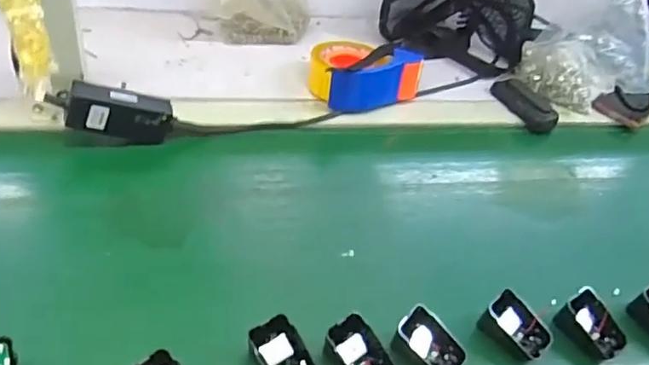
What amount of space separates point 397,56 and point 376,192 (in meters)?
0.209

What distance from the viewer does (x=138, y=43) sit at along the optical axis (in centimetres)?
83.7

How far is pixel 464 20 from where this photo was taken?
1.026 meters

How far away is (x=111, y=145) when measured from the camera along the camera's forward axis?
714 mm

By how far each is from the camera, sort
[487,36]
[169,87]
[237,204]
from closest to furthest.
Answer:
1. [237,204]
2. [169,87]
3. [487,36]

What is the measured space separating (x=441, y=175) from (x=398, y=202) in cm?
7.1

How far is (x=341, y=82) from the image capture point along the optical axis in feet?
2.595

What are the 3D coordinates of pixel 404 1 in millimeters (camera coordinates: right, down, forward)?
(125, -287, 927)

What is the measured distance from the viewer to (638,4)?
32.18 inches

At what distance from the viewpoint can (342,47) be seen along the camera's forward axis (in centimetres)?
84.8

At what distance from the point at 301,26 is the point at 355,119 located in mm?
205

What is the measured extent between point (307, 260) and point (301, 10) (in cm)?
43.0

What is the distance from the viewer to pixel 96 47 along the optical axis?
0.804m

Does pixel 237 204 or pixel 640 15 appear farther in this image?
pixel 640 15

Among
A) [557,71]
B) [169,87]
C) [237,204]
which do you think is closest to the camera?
[237,204]

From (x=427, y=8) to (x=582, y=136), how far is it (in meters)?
0.339

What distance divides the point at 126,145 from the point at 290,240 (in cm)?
24.2

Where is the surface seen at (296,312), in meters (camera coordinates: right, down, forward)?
(-0.032, 0.148, 0.643)

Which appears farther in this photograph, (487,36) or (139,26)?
(487,36)

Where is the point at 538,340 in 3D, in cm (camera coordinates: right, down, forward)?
(21.9, 16.2, 58.9)

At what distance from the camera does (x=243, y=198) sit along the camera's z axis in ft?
2.279

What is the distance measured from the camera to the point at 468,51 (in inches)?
39.54
